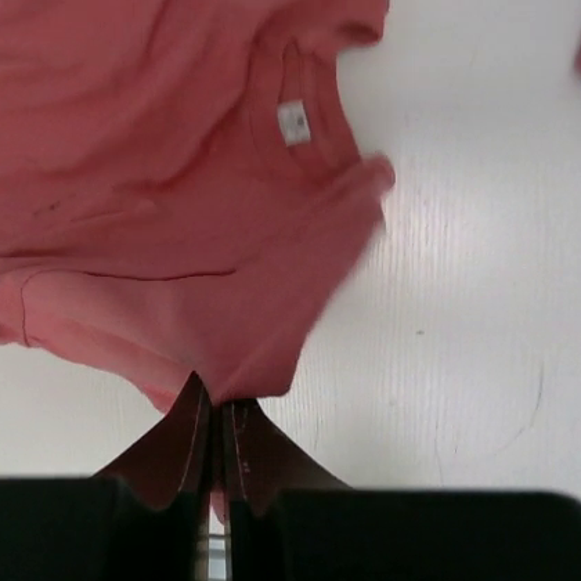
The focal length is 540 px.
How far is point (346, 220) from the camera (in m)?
0.377
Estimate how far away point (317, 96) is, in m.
0.365
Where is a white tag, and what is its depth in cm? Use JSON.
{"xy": [295, 121], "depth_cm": 36.8}
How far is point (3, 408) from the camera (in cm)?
48.7
